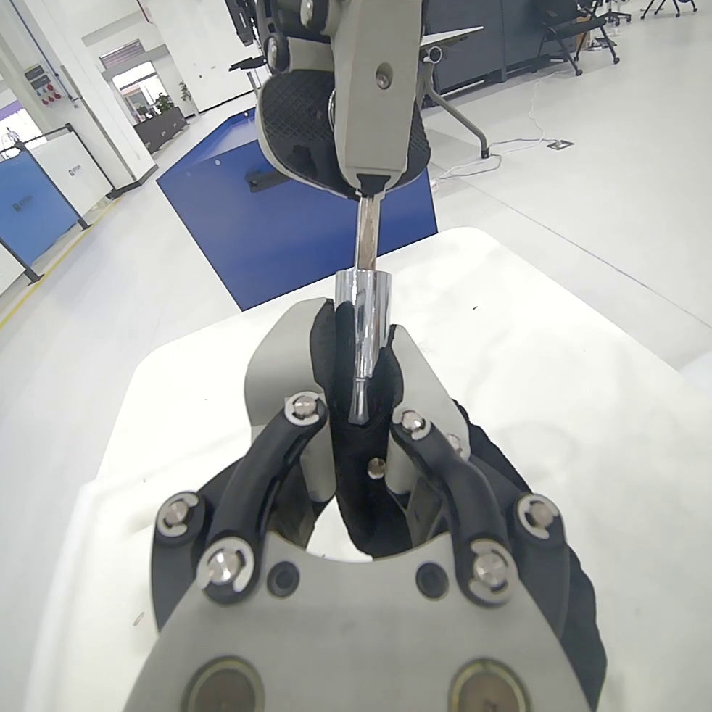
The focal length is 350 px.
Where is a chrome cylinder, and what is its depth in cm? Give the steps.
Pixel: (362, 288)
Edge pixels: (356, 423), (363, 270)
Span in the image = sqrt((363 - 356)^2 + (423 - 270)^2) = 153 px
True span: about 4.7 cm
Distance from the camera = focal length * true span / span in the image = 350 * 4.7 / 153 = 10.8 cm
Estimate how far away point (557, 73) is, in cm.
355.0
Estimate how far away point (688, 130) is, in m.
1.904
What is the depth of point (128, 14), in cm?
497.3
